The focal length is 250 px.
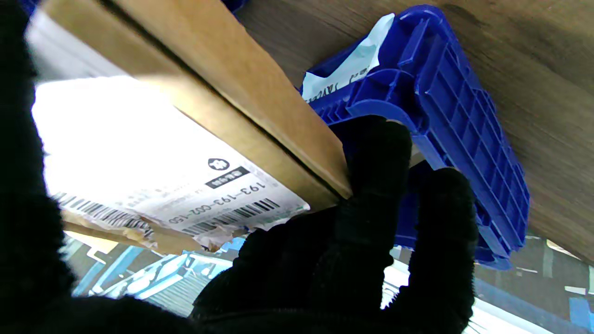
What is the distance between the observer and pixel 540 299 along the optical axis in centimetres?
41.9

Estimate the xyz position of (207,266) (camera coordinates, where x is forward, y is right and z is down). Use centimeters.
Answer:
(33.7, -10.3, 12.7)

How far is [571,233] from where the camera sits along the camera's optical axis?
41.2 centimetres

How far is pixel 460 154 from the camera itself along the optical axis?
0.720 ft

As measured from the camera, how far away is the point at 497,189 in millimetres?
256

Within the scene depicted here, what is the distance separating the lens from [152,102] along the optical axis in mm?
63

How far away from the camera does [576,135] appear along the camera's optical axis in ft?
0.928

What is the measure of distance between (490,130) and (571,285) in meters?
0.420

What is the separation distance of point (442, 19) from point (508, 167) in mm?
177

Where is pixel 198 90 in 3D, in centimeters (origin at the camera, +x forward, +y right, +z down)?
(6.1, -2.1, -1.9)

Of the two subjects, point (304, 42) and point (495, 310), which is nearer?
point (304, 42)

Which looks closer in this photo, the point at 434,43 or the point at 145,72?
the point at 145,72

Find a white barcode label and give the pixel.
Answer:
(185,185)

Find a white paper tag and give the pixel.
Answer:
[357,65]

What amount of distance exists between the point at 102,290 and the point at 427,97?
40.0 centimetres

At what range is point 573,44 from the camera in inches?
8.65

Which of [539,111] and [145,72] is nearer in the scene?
[145,72]

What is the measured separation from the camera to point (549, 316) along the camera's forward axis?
40.8 centimetres
